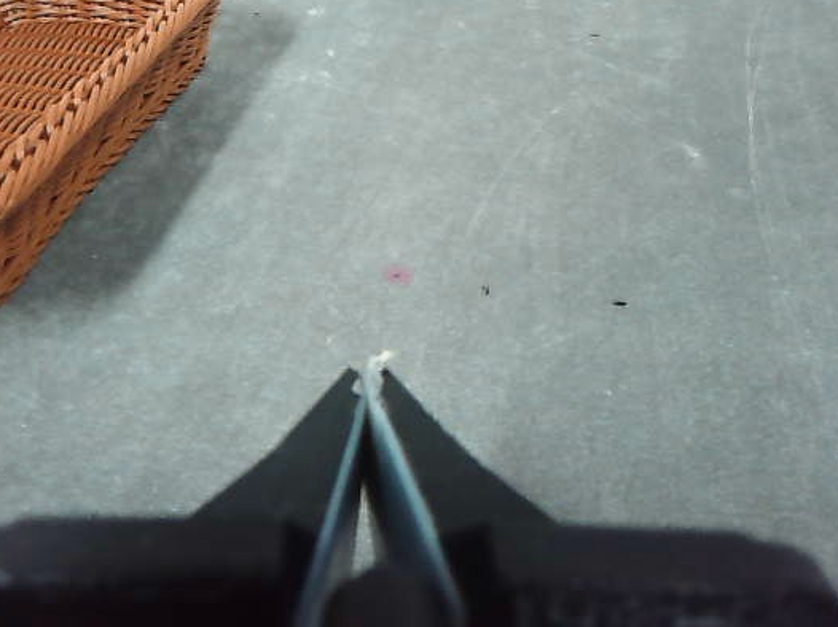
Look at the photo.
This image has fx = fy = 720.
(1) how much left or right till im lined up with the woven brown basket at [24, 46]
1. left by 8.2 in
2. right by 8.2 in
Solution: 1.
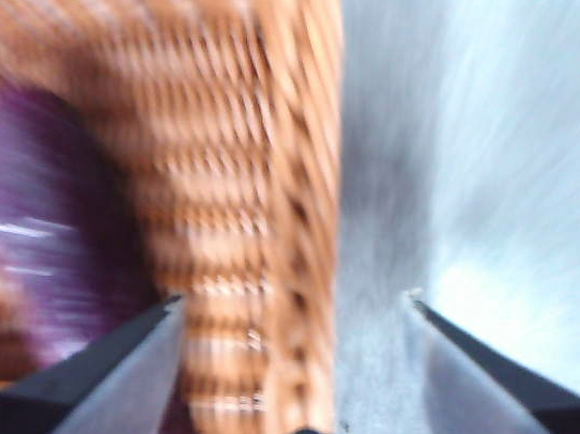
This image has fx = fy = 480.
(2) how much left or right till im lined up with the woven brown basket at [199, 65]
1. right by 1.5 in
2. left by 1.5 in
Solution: 2.
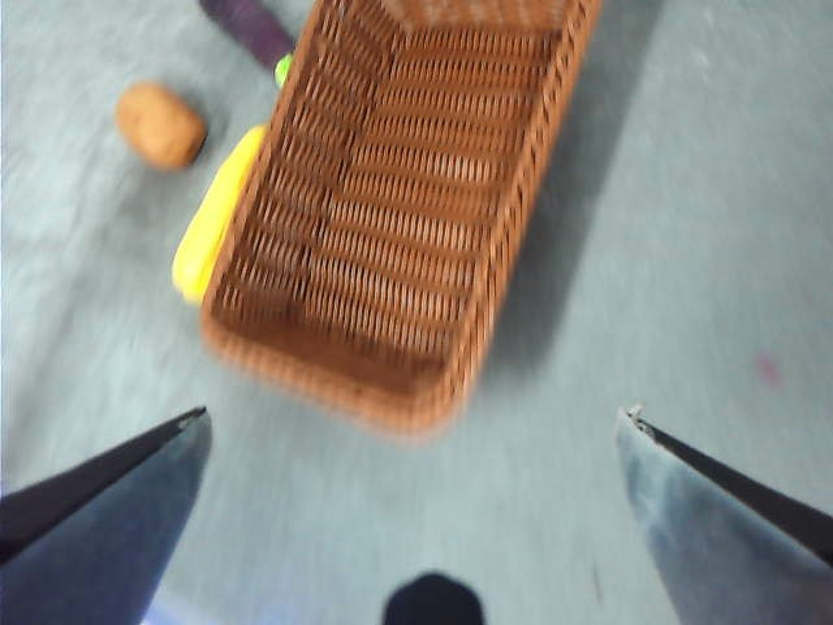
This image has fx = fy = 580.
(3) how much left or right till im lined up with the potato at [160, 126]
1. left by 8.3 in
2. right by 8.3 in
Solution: 1.
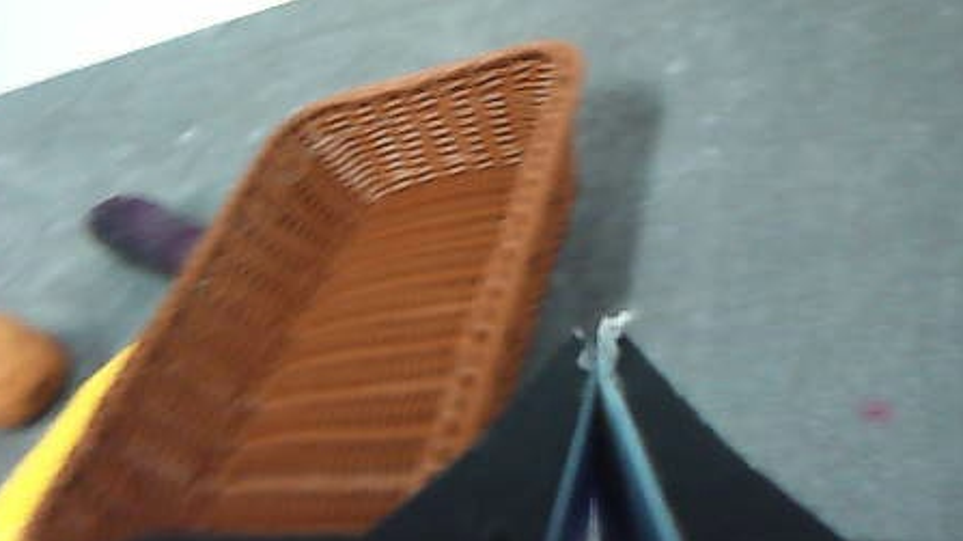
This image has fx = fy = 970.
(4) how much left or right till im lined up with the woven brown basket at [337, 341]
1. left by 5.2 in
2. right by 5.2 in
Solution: 1.
